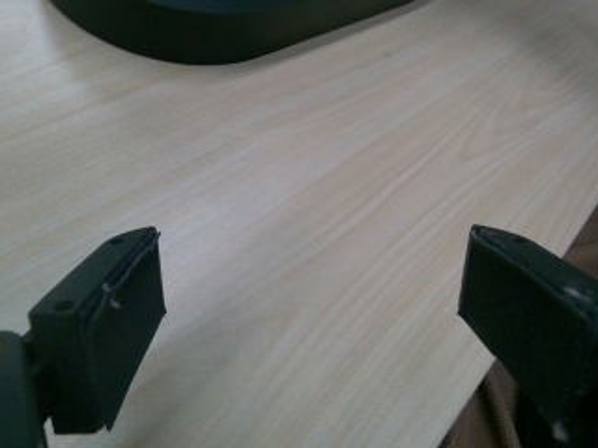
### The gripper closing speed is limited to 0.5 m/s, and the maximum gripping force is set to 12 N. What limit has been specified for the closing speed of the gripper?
0.5 m/s

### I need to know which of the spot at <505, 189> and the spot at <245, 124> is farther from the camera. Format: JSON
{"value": "spot at <505, 189>"}

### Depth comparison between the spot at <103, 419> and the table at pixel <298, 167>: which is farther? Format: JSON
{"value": "table at pixel <298, 167>"}

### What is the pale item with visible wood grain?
It is a tabletop with a light wood-grain finish.

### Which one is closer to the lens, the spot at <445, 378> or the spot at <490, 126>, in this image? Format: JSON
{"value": "spot at <445, 378>"}

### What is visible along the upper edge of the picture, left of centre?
It is part of a dark object with a rounded outer rim, possibly a tray.

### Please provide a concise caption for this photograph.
Two black gripper fingers extend over a pale wood-grain table with a dark, curved-rimmed object at the top.

